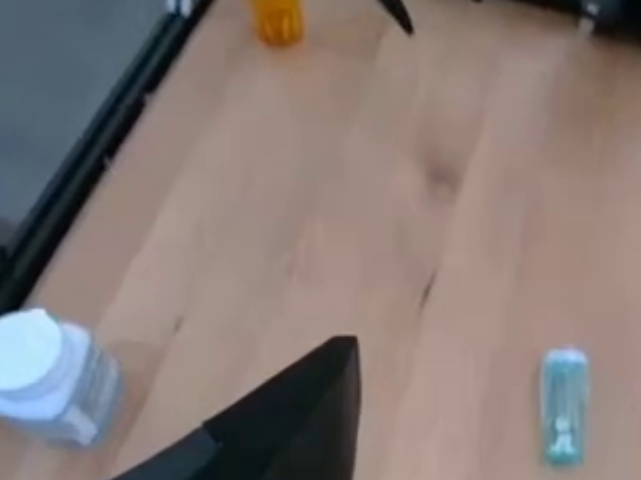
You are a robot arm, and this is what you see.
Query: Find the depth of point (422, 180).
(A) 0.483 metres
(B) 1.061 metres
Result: (A) 0.483 metres
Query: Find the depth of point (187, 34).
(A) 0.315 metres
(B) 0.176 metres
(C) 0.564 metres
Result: (C) 0.564 metres
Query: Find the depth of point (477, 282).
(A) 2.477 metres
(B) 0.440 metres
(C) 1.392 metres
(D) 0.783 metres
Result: (B) 0.440 metres
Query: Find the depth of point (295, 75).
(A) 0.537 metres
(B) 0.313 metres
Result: (A) 0.537 metres
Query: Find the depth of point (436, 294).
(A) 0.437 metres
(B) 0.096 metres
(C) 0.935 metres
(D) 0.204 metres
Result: (A) 0.437 metres
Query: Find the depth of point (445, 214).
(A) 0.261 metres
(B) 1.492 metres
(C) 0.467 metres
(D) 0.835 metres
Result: (C) 0.467 metres
